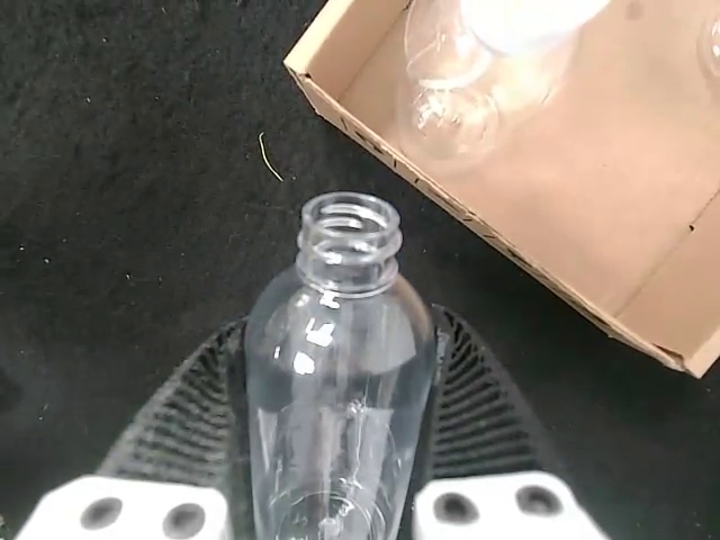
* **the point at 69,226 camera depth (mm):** 217
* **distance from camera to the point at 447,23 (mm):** 194
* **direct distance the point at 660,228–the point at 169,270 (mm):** 195
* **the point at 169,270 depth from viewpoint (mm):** 213
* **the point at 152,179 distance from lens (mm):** 212
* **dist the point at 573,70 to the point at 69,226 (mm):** 213
